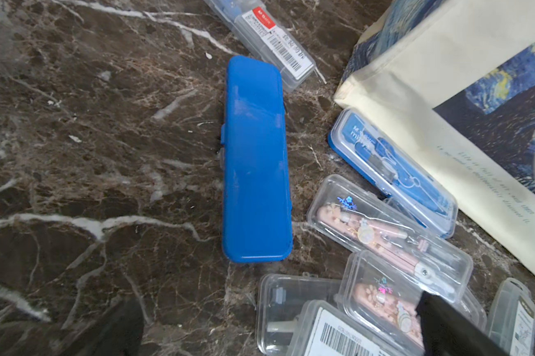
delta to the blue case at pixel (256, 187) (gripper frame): Left: 0.7 inches; down: 1.0 inches; forward: 4.3 inches
